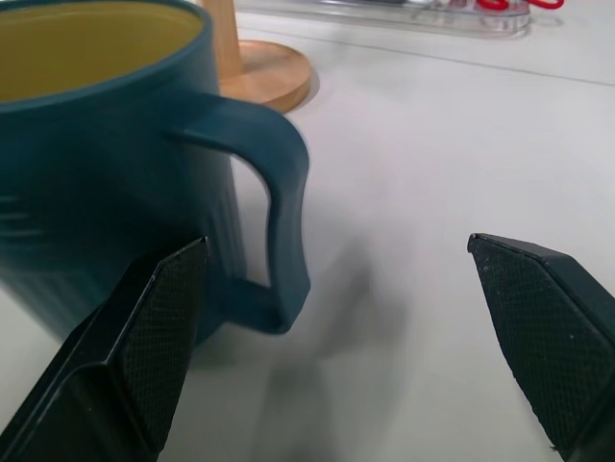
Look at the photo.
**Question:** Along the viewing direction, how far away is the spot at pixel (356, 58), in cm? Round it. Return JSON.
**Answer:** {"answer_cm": 34}

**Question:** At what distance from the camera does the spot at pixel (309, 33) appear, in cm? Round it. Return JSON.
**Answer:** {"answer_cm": 39}

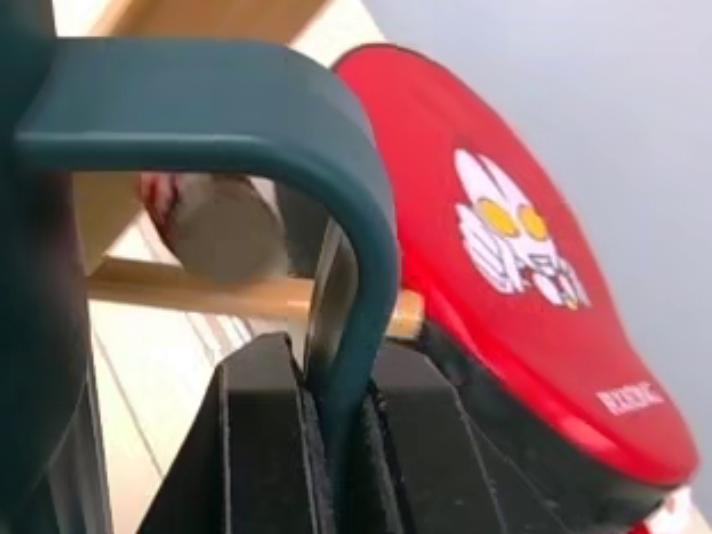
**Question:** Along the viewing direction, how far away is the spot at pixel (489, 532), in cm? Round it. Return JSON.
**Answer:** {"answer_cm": 7}

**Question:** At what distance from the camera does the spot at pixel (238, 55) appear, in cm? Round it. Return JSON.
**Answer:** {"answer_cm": 7}

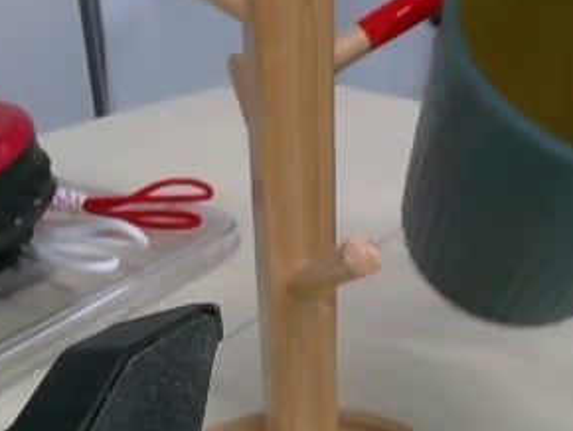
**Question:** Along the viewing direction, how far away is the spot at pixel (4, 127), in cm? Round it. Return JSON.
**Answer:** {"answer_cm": 47}

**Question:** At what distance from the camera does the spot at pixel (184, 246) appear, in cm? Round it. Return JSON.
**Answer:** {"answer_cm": 48}

